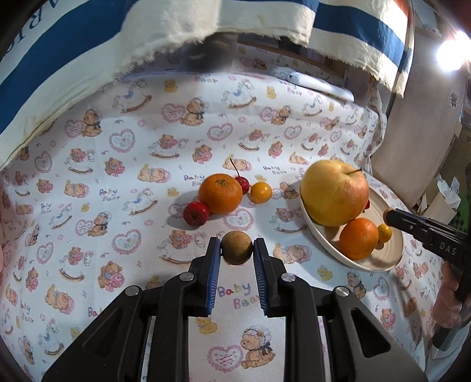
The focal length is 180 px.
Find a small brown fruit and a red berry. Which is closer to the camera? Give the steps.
Small brown fruit: pixel (237, 247), depth ≈ 11.7 cm
Red berry: pixel (195, 213), depth ≈ 18.5 cm
Comparison: 11.7 < 18.5
Answer: small brown fruit
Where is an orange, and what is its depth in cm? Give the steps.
Pixel: (221, 192)
Edges: (207, 177), (234, 209)
Apparent span = √((234 − 207)² + (209 − 177)²) = 42 px
Physical span ≈ 4.7 cm
Distance from the camera = focal length × physical span ÷ apparent span = 180 × 4.7 ÷ 42 = 20.1 cm
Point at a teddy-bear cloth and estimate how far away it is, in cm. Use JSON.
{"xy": [141, 164], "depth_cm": 22.9}
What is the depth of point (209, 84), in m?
0.186
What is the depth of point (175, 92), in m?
0.176
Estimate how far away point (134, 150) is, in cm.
20.5
